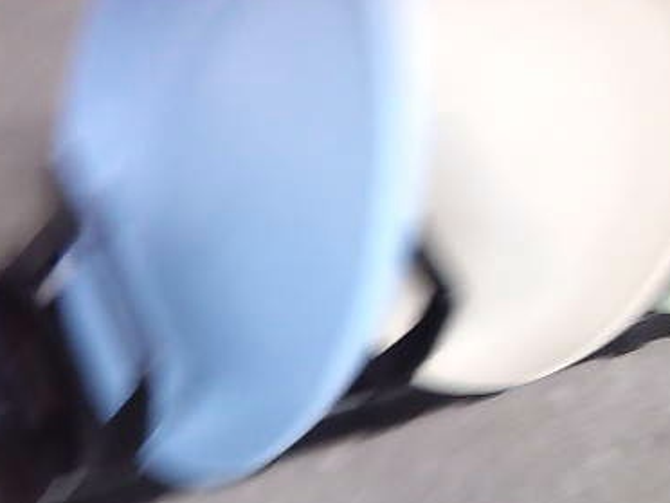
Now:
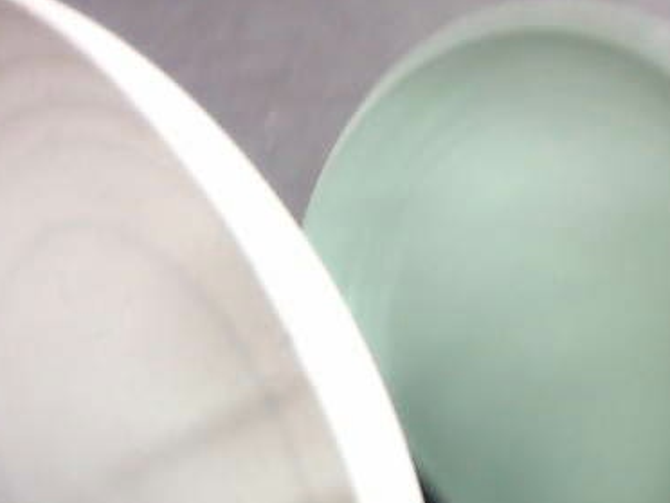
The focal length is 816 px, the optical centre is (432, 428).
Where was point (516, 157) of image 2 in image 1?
out of view
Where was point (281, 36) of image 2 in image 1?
out of view
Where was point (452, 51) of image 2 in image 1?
out of view
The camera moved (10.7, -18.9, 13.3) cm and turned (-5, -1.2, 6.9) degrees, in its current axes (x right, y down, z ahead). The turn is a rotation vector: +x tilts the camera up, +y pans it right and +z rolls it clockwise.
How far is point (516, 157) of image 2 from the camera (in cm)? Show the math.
Same point in image 1: out of view, so can't triangulate
Depth ≈ 26.7 cm
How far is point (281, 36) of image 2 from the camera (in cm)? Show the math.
Same point in image 1: out of view, so can't triangulate
Depth ≈ 48.1 cm
